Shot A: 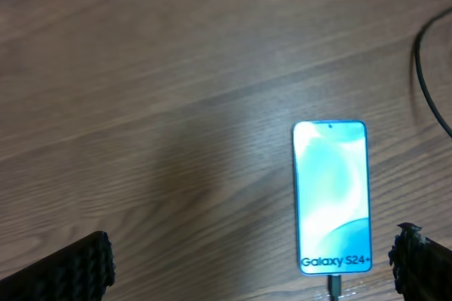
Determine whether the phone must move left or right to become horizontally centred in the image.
left
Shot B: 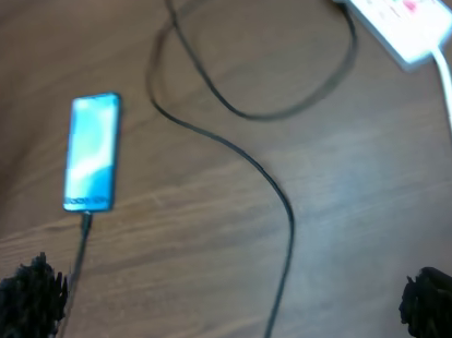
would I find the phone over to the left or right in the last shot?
left
